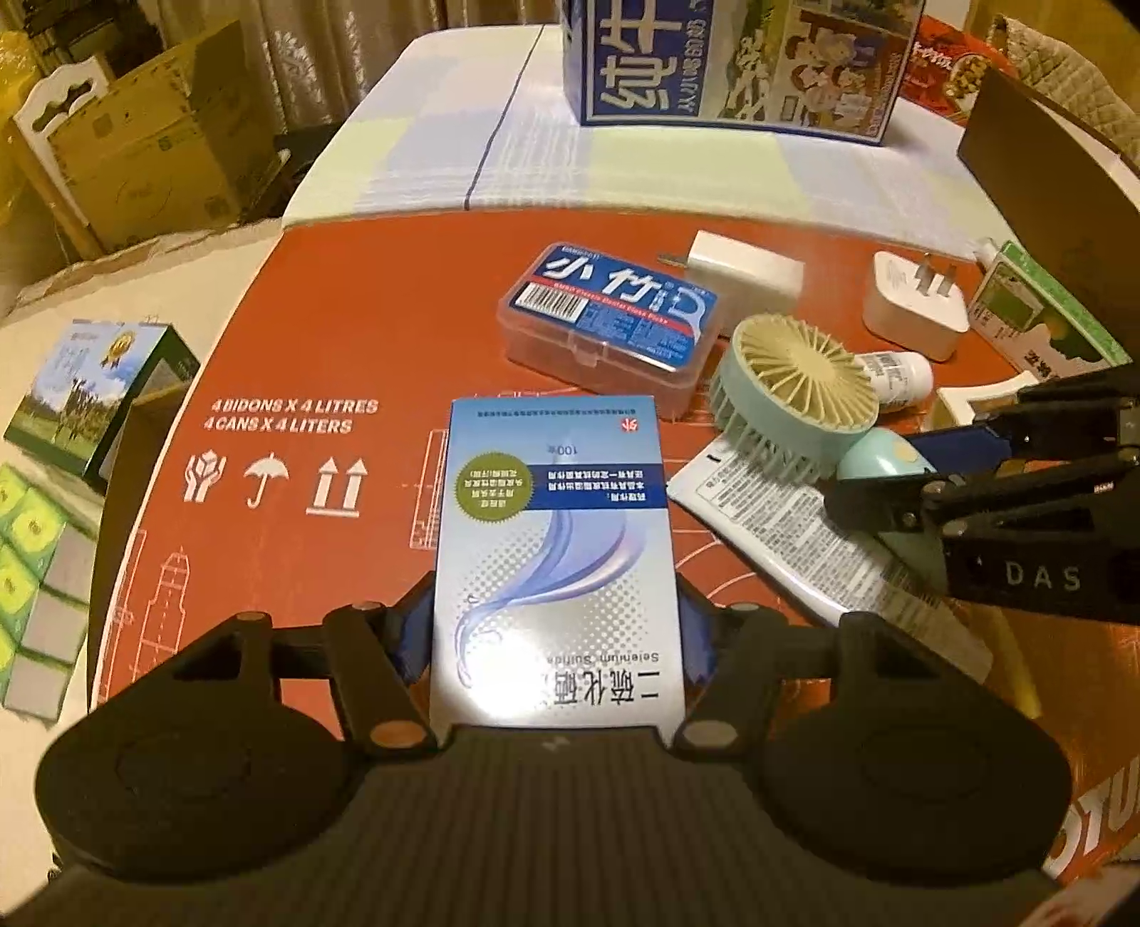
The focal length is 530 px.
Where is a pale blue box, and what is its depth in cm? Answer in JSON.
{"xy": [556, 557], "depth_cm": 13.1}
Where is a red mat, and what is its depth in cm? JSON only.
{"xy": [371, 307], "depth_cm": 25.3}
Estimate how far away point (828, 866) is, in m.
0.036
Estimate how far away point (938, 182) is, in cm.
33.2
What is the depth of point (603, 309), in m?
0.203
